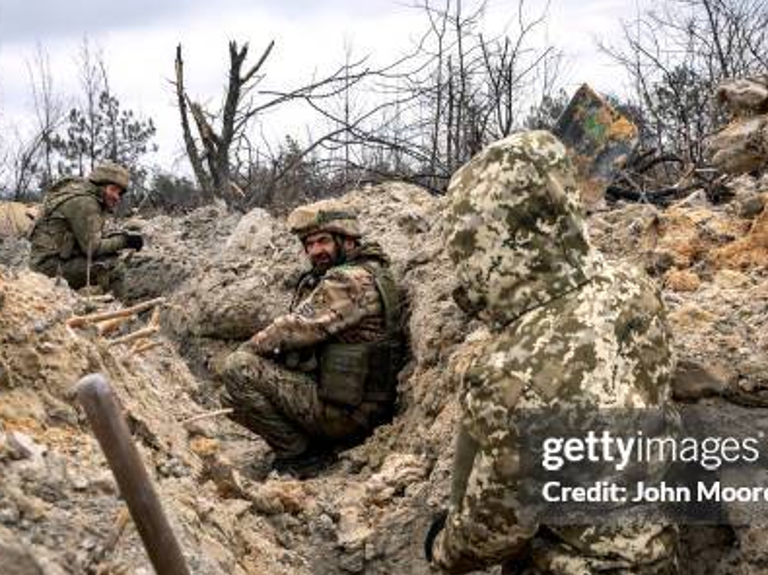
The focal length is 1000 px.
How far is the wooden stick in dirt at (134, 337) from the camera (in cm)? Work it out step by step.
Edge pixels: (111, 343), (159, 328)
Real size ≈ 19.5 cm
Size in pixels = √((159 - 111)² + (343 - 328)²) = 50 px
Distance = focal length · real size / size in pixels = 1000 · 19.5 / 50 = 390.0 cm
